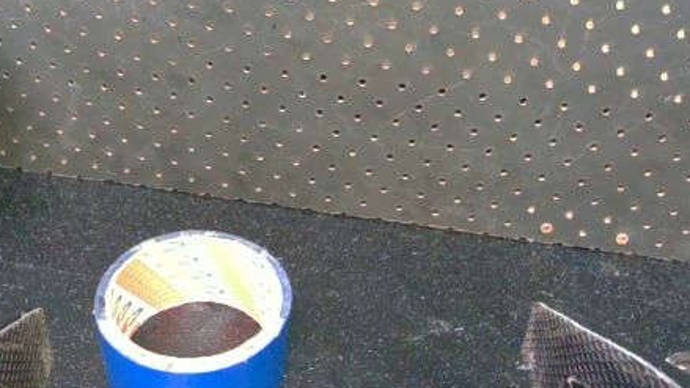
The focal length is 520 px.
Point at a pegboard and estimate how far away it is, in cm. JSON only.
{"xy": [470, 54], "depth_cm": 31.9}
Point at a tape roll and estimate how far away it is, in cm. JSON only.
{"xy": [194, 385], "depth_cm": 20.9}
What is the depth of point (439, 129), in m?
0.34
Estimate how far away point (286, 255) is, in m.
0.34
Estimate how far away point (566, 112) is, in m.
0.33
